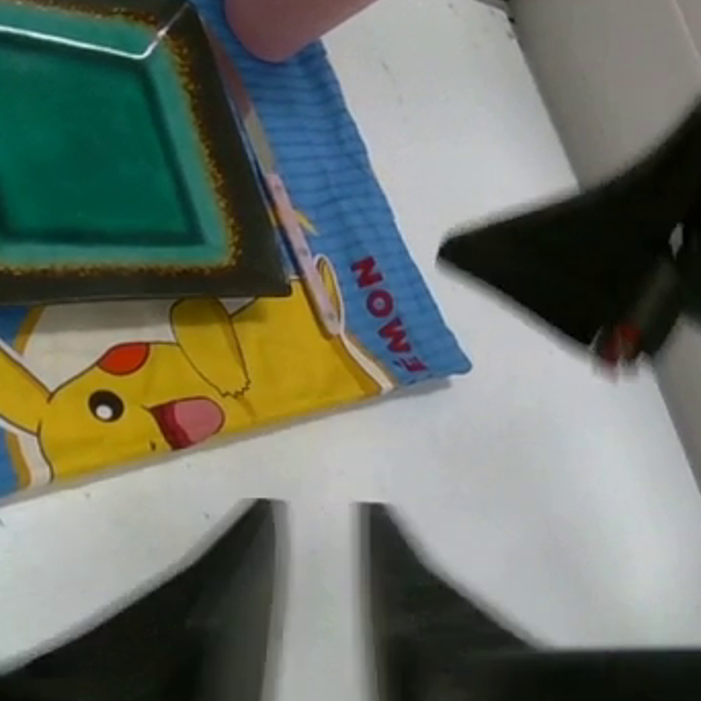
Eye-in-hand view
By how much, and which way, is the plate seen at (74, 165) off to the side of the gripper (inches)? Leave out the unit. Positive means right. -5.4
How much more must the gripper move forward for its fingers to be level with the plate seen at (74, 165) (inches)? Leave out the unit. 11.6
